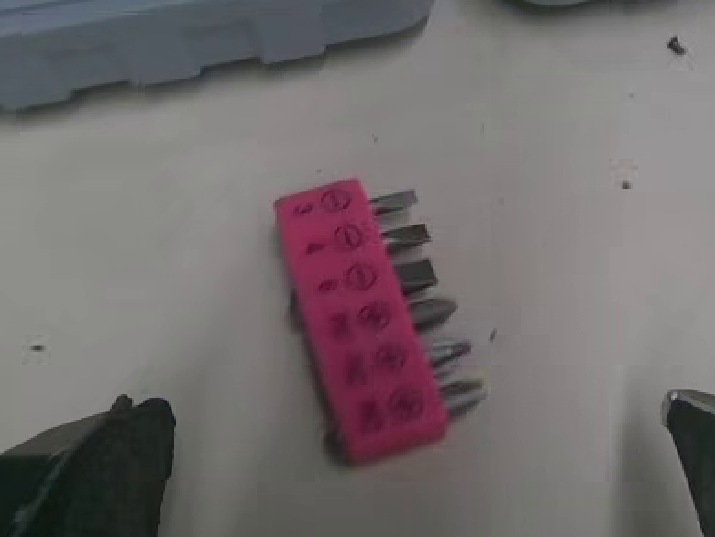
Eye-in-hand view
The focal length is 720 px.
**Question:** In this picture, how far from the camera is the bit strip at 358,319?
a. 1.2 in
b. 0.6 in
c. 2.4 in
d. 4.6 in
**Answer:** d

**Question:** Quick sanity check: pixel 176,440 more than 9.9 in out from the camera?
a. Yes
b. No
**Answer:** b

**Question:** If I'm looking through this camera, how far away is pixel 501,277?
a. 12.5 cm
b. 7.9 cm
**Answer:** a

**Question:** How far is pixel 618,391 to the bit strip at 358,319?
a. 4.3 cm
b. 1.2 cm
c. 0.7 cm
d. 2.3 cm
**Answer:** a

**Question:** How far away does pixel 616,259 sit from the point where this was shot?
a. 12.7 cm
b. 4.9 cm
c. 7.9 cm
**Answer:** a

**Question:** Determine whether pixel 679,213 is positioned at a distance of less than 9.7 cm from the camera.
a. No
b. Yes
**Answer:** a

